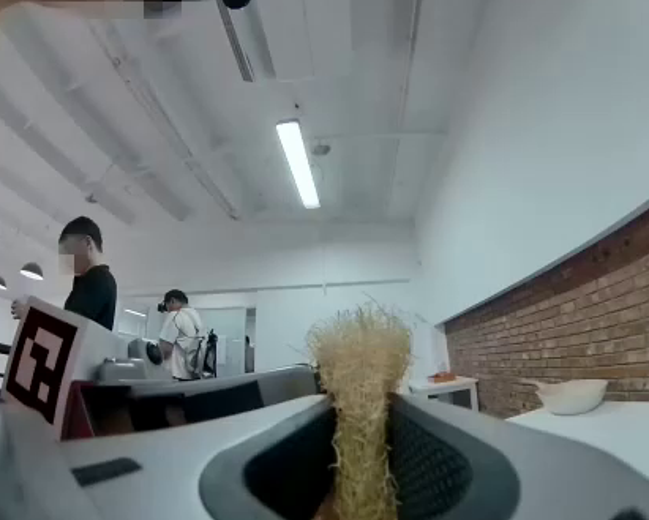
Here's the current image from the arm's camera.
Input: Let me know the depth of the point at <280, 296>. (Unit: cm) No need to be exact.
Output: 347
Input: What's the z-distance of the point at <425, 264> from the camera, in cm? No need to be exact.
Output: 313
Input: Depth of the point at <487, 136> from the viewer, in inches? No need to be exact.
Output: 54
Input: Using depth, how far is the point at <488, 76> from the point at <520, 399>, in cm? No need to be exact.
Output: 233
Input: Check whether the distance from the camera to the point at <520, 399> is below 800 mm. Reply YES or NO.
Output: NO
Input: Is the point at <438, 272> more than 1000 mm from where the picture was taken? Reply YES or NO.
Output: YES
